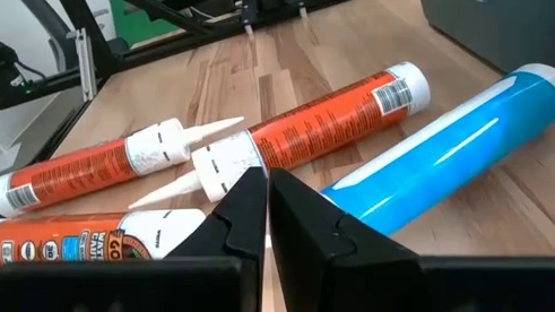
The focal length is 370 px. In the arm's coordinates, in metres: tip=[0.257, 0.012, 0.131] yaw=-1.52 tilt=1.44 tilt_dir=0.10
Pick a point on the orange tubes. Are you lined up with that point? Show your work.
Orange tubes: pixel (321, 129)
Spot straight below the gripper: below the picture
Error right in the picture ≈ 0.030 m
Error up in the picture ≈ 0.191 m
Picture right, in the arm's axes = (cos(yaw), sin(yaw)) = (cos(-1.52), sin(-1.52)) = (0.051, -0.999)
Picture up, in the arm's axes = (-sin(yaw), cos(yaw)) = (0.999, 0.051)
Move = error right × picture right + error up × picture up = 0.030 × (0.051, -0.999) + 0.191 × (0.999, 0.051) = (0.192, -0.020) m
New position = tip + move = (0.257, 0.012) + (0.192, -0.020) = (0.449, -0.008) m
Distance to move = √(0.192² + (-0.020)²) = 0.193 m
Lined up (within 0.02 m)? 0.193 ≥ 0.02, so no
